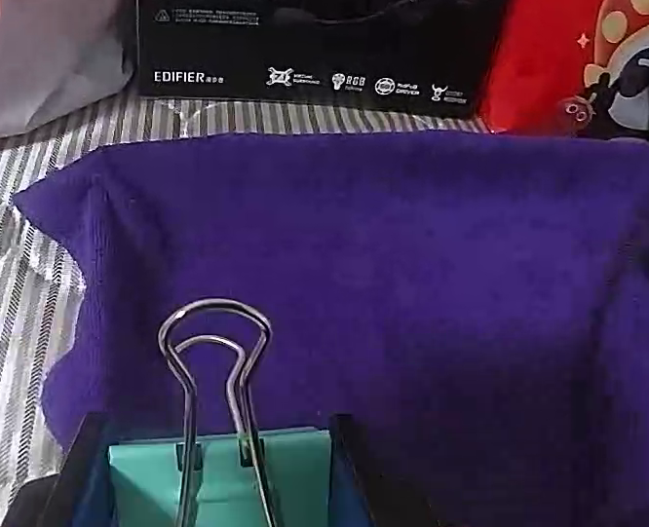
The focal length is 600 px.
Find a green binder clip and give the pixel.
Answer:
(217, 507)

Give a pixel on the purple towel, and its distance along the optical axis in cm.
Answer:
(423, 282), 26.1 cm

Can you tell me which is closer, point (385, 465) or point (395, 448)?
point (385, 465)

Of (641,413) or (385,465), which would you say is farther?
(641,413)

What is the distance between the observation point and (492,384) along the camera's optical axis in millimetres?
233

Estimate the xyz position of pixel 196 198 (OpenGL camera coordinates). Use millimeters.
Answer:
(-54, 28, -249)

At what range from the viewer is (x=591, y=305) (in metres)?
0.274

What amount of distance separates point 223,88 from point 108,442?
0.264m

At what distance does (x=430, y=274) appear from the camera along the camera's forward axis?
0.266m

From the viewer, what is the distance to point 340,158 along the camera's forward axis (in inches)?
10.58

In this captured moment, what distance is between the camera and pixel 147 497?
0.337 feet

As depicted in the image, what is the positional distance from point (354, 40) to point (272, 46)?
0.151 ft

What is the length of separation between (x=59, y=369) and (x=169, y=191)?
9.7 centimetres

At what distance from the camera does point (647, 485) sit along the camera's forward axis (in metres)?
0.212

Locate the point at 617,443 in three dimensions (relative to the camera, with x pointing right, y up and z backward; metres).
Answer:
(0.126, -0.073, -0.224)

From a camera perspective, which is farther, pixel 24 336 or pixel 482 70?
pixel 482 70

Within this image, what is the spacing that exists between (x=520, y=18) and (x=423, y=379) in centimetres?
22.1

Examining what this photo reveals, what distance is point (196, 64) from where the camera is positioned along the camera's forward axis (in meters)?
0.317

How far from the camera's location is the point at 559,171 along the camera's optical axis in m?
0.309
